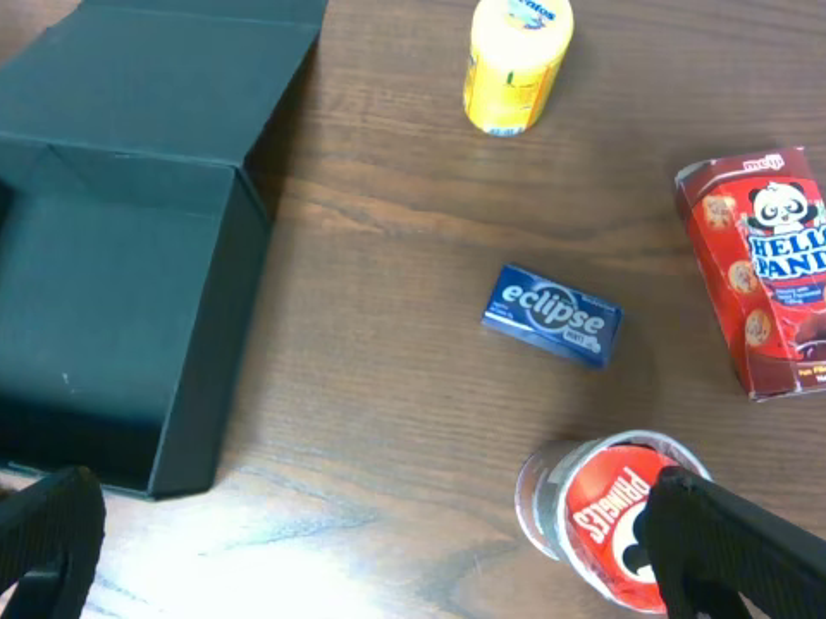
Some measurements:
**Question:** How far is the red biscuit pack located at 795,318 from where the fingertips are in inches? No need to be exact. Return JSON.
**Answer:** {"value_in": 12}

